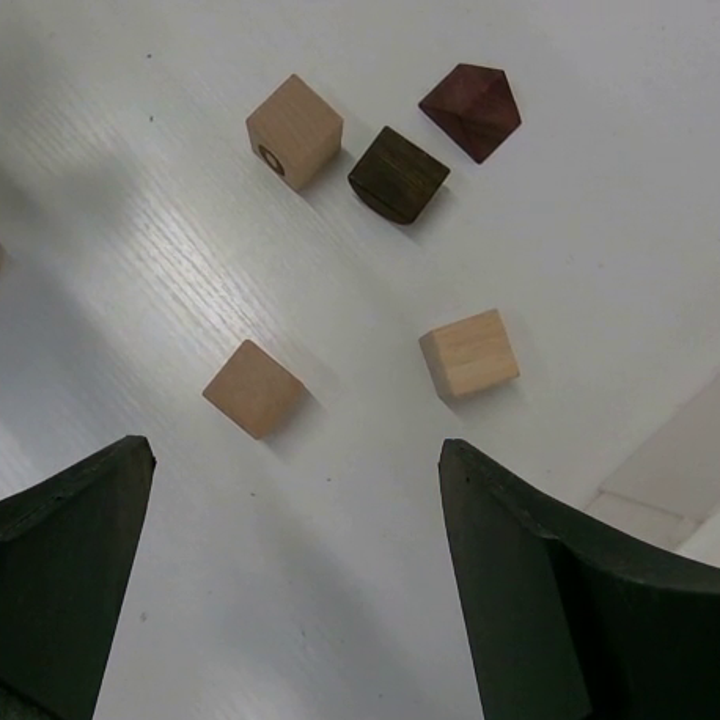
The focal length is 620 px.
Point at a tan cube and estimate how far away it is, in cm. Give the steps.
Position in the image: (294, 129)
Opposite edges: (266, 102), (326, 162)
Size in the image = sqrt((326 - 266)^2 + (162 - 102)^2) = 85 px
Physical size: about 3.6 cm
Distance = focal length * physical size / size in the image = 620 * 3.6 / 85 = 26.3 cm
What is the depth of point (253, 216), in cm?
28.4
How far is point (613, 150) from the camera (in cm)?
28.6
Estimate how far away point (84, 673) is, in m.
0.109
